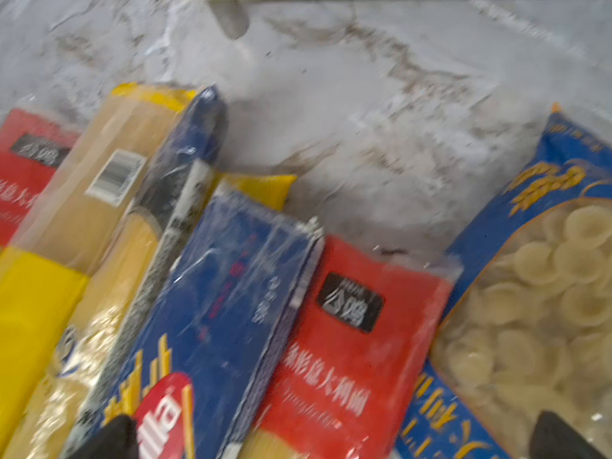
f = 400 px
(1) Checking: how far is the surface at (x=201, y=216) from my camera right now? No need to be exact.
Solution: That's 242 mm.
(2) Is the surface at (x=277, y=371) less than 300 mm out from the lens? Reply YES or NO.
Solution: YES
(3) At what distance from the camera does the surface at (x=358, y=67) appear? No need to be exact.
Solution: Approximately 314 mm.
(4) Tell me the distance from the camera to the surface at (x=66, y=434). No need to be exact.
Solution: Roughly 231 mm.
